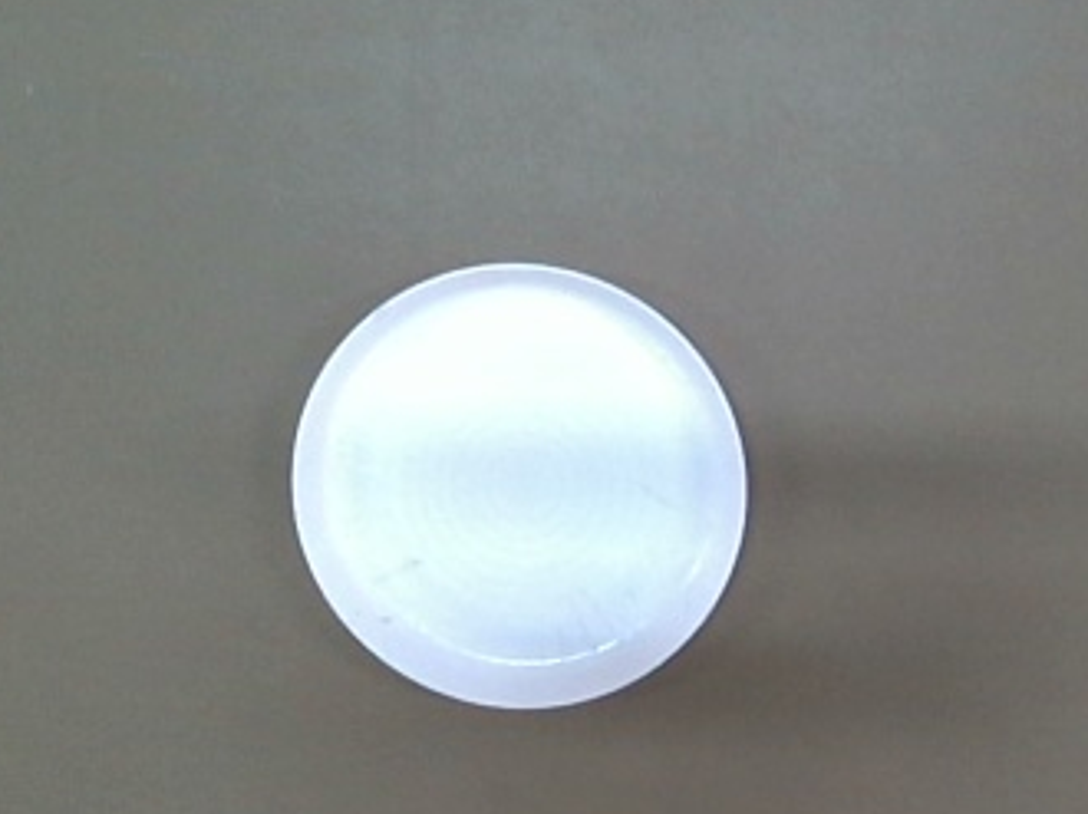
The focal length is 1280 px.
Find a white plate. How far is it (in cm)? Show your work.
Position in the image: (519, 449)
Endpoints: (295, 486), (746, 486)
Apparent size = 746 − 295 = 451 px
True size ≈ 18.4 cm
Depth = focal length × true size ÷ apparent size = 1280 × 18.4 ÷ 451 = 52.2 cm
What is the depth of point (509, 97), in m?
0.500
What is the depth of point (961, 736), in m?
0.559
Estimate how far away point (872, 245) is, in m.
0.514
